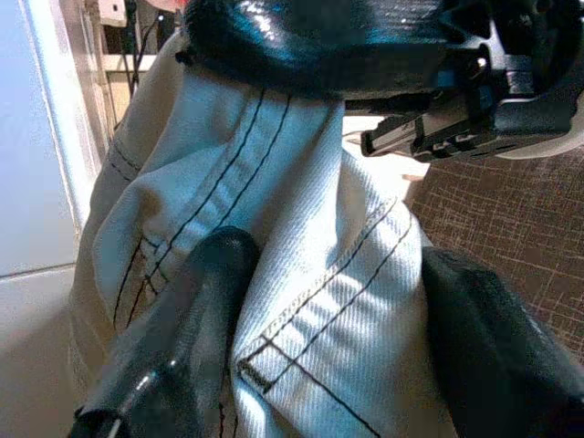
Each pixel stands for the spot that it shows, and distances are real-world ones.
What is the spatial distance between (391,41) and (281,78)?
0.025m

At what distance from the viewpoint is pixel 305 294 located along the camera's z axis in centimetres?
8.2

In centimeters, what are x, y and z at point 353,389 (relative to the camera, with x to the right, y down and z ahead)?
(1.2, 3.5, 7.5)

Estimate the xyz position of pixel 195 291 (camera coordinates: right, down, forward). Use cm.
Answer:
(-1.9, 1.4, 7.0)

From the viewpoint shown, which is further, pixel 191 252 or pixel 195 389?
pixel 191 252

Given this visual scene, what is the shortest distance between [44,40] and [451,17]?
25.5cm

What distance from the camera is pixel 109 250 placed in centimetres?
10.4

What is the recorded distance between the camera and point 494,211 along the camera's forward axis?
58.6cm

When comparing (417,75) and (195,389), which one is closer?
(195,389)

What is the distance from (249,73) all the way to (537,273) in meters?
0.571

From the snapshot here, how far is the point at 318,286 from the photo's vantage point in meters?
0.083

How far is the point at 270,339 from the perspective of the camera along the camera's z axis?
76mm

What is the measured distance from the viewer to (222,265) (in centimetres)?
8.3

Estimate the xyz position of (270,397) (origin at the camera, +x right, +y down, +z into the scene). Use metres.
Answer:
(-0.005, 0.036, 0.074)

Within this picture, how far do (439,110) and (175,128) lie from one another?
7.5 centimetres

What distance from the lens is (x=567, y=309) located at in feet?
1.565

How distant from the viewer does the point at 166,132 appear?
98mm

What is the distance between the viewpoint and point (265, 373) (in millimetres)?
74

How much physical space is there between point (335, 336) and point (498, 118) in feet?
0.218

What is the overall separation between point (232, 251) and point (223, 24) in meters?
0.050
